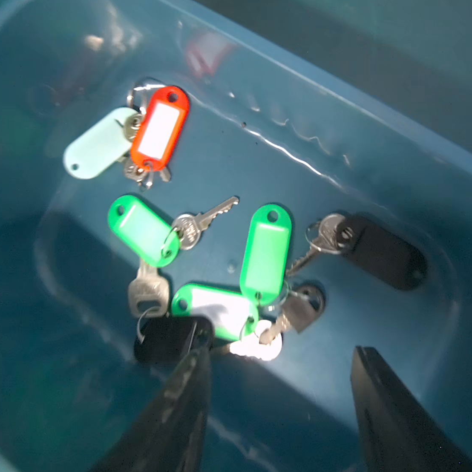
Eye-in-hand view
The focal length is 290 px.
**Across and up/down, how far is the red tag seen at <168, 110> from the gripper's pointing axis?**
6 cm to the left, then 6 cm up.

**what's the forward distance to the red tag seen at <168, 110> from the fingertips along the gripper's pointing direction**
10 cm.

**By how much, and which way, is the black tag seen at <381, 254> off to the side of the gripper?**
5 cm to the right.

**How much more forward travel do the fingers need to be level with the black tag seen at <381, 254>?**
6 cm.

